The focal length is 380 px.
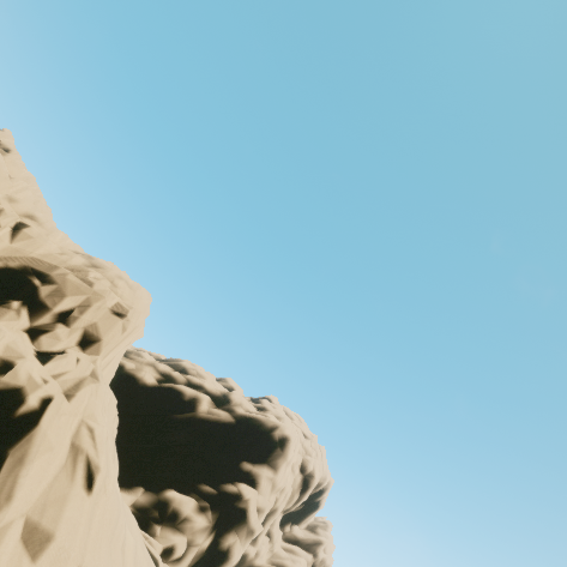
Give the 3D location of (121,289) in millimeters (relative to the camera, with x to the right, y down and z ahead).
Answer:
(-9189, 292, 21631)

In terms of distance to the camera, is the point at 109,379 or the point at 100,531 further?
the point at 109,379

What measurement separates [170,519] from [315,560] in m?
19.7

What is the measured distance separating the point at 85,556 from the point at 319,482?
108 feet

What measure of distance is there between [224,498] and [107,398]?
578 inches

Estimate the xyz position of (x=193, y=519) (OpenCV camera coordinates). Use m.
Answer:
(-5.42, 14.06, 23.49)

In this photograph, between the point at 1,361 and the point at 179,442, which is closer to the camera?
the point at 1,361

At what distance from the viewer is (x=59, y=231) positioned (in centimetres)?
2262

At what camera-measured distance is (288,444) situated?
31.3 m

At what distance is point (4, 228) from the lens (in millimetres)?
17936

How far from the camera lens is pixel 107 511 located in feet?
35.3

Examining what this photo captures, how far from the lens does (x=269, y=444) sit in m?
30.4

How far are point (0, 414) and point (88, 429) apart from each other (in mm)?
2405

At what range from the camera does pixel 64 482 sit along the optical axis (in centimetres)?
993

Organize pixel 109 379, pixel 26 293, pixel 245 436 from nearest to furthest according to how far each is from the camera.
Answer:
pixel 26 293 < pixel 109 379 < pixel 245 436

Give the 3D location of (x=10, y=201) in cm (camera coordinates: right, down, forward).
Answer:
(-1521, -457, 2098)

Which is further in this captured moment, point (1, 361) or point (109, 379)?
point (109, 379)

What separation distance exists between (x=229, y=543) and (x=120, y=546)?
666 inches

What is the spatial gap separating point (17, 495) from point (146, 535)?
14.8 m

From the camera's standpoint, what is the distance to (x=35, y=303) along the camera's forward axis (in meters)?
16.2

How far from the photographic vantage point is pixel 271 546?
110 feet

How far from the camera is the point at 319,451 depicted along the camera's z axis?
1534 inches

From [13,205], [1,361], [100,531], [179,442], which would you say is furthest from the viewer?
[179,442]
